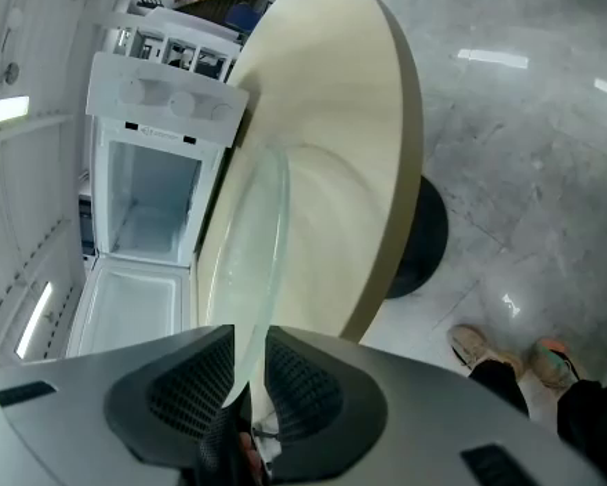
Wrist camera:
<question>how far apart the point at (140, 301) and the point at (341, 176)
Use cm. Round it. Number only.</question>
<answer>46</answer>
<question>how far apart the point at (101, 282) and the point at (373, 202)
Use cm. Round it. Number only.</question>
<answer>51</answer>
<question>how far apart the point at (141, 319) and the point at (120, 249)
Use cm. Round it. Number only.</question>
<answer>19</answer>
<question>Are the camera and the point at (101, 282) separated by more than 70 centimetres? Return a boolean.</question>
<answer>False</answer>
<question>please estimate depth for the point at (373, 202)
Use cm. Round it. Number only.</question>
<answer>11</answer>
